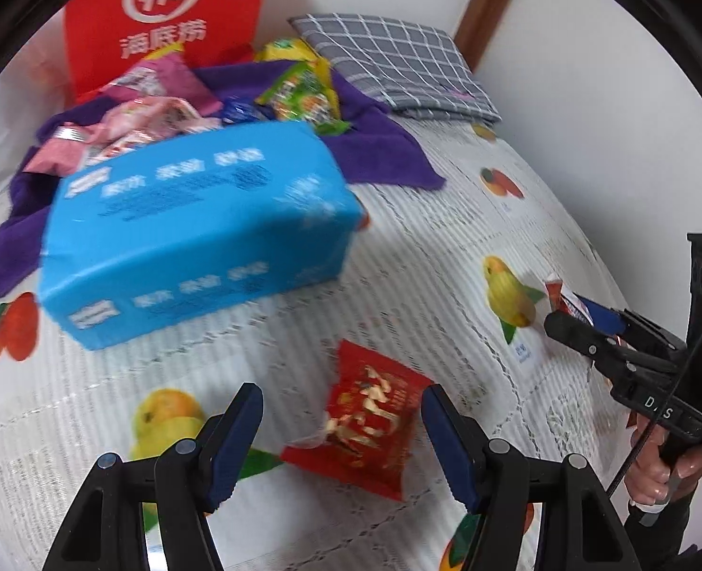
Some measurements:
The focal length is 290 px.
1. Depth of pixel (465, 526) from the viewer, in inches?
~4.3 inches
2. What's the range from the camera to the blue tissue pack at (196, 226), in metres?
~0.098 metres
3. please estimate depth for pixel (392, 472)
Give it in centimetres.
~10.0 centimetres
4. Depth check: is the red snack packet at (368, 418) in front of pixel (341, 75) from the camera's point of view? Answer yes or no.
yes
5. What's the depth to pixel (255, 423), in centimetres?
~9.7 centimetres
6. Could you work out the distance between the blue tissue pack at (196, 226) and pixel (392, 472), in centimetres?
~12.5 centimetres
